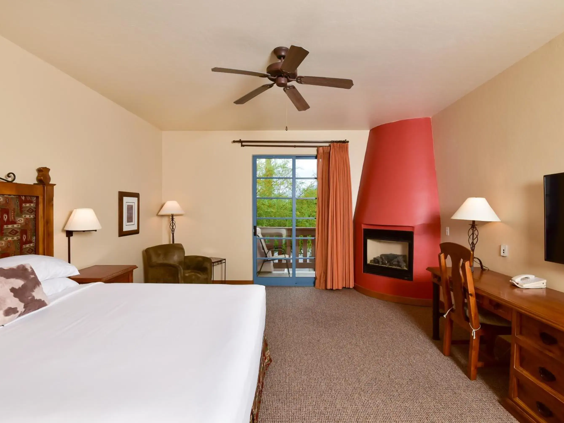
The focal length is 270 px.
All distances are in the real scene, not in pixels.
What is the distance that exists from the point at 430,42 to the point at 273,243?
3.41 meters

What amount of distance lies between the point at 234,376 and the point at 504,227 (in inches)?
106

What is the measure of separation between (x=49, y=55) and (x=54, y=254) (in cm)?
173

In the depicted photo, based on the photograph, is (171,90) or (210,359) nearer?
(210,359)

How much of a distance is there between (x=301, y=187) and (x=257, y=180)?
75 cm

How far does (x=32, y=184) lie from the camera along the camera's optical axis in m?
2.37

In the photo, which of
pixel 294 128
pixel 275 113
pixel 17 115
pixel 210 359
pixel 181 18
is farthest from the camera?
pixel 294 128

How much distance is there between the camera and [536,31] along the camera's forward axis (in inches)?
76.3

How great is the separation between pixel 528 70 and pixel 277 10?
2127 mm

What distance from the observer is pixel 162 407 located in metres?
0.87

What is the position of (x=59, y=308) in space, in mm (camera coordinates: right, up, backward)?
(-1409, -614, -1779)

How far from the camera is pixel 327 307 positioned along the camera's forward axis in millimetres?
3616

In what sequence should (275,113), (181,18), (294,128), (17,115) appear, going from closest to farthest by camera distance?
1. (181,18)
2. (17,115)
3. (275,113)
4. (294,128)

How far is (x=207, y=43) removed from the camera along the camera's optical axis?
2.15 metres

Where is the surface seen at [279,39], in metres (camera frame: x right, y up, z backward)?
(-0.02, 1.30, -2.07)

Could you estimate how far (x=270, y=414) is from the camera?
1765 millimetres

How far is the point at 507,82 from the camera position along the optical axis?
2439 millimetres

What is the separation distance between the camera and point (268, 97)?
123 inches

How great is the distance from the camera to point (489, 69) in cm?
246

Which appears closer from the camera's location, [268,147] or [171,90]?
[171,90]

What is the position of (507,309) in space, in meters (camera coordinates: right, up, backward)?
(1.55, -0.67, -1.84)

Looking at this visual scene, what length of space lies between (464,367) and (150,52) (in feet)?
12.0
